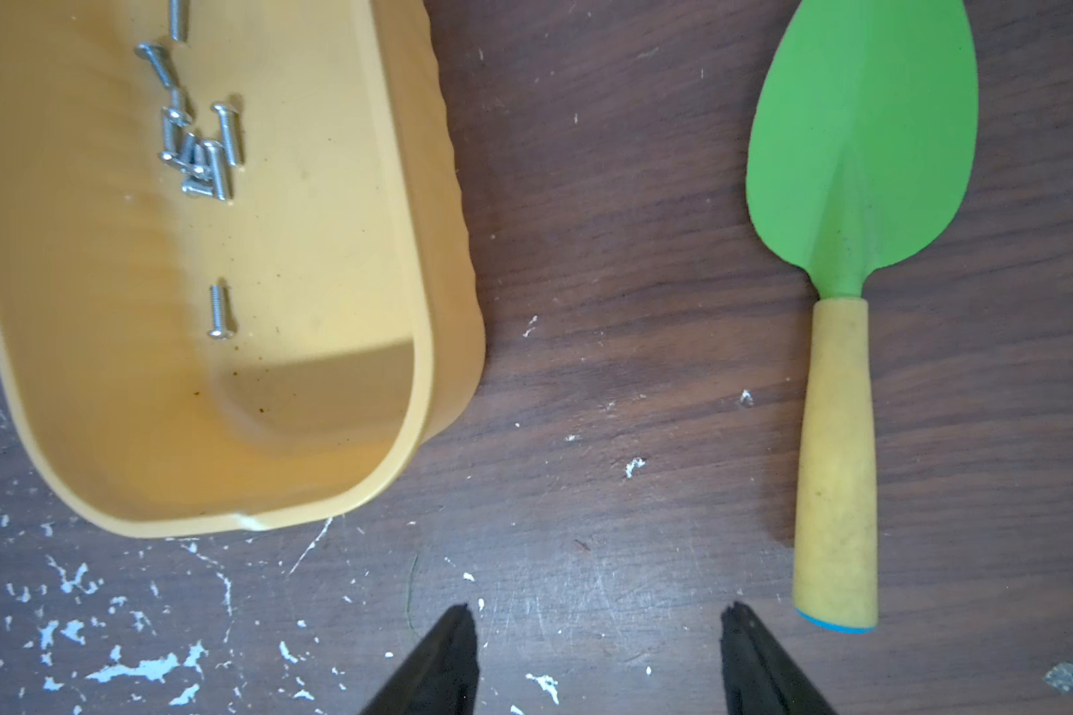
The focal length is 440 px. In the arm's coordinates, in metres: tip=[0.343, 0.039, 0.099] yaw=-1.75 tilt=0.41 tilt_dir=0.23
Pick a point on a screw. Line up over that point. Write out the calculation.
Screw: pixel (155, 53)
Spot straight below the gripper: (630, 495)
Gap right in the picture ≈ -0.217 m
Gap up in the picture ≈ 0.180 m
Picture right, in the arm's axes = (cos(yaw), sin(yaw)) = (cos(-1.75), sin(-1.75)) = (-0.178, -0.984)
Picture up, in the arm's axes = (-sin(yaw), cos(yaw)) = (0.984, -0.178)
Move = gap right * picture right + gap up * picture up = -0.217 * (-0.178, -0.984) + 0.180 * (0.984, -0.178) = (0.216, 0.181) m
Goal = tip + move = (0.343, 0.039) + (0.216, 0.181) = (0.559, 0.220) m
Distance to move = sqrt(0.216^2 + 0.181^2) = 0.282 m
Lined up before the move (within 0.02 m)? 0.282 >= 0.02, so no
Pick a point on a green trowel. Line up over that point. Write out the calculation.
Green trowel: pixel (864, 124)
Spot straight below the gripper: (630, 495)
Gap right in the picture ≈ 0.081 m
Gap up in the picture ≈ 0.132 m
Picture right, in the arm's axes = (cos(yaw), sin(yaw)) = (cos(-1.75), sin(-1.75)) = (-0.178, -0.984)
Picture up, in the arm's axes = (-sin(yaw), cos(yaw)) = (0.984, -0.178)
Move = gap right * picture right + gap up * picture up = 0.081 * (-0.178, -0.984) + 0.132 * (0.984, -0.178) = (0.115, -0.103) m
Goal = tip + move = (0.343, 0.039) + (0.115, -0.103) = (0.458, -0.064) m
Distance to move = sqrt(0.115^2 + (-0.103)^2) = 0.154 m
Lined up before the move (within 0.02 m)? 0.154 >= 0.02, so no
